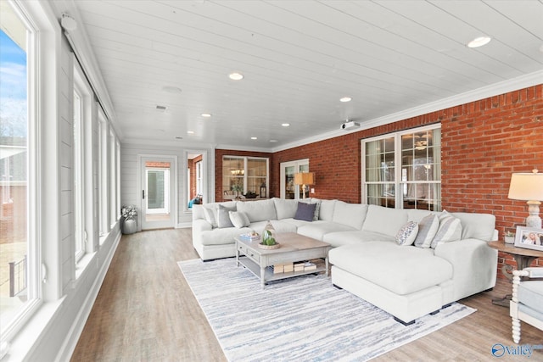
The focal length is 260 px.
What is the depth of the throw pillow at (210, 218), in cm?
474.6
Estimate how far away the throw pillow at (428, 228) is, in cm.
307.6
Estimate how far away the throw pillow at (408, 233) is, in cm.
317.2
